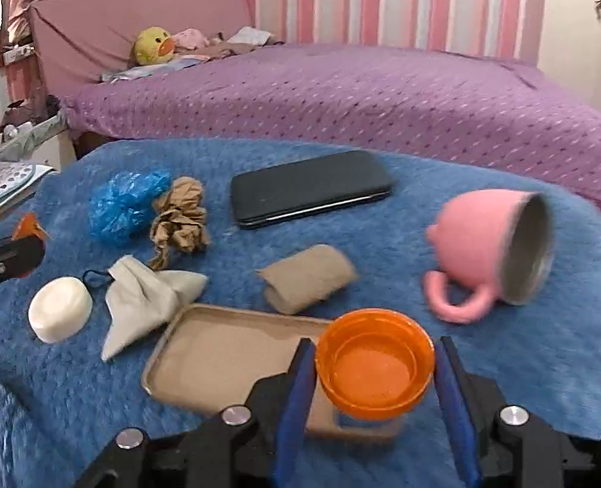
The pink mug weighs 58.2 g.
Quick one: depth of the pink mug at pixel 492,254 in inches?
=> About 7.8 inches
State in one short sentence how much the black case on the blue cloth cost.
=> I can't tell what the black case cost from a photo.
Camera-to-pixel 108,366 range in inches?
=> About 8.3 inches
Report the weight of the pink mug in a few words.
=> 58.2 g
Depth ordering question: the white soap bar at pixel 60,308 in front of pixel 108,411 relative to the camera?
=> No
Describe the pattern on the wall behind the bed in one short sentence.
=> The wall has vertical pink and white stripes.
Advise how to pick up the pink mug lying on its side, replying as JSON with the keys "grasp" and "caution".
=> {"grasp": "Grip it by the handle or around the body", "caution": "Keep it from rolling and turn it upright gently"}
I'd like the distance from the camera to the blue plastic bag at pixel 127,208. In inches, please.
=> About 12.4 inches
